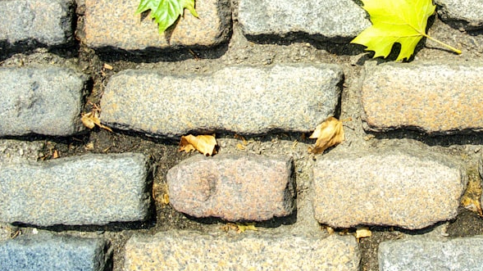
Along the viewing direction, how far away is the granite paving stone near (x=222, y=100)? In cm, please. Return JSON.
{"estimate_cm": 80.5}
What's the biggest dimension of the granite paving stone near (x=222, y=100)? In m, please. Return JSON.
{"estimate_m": 0.279}
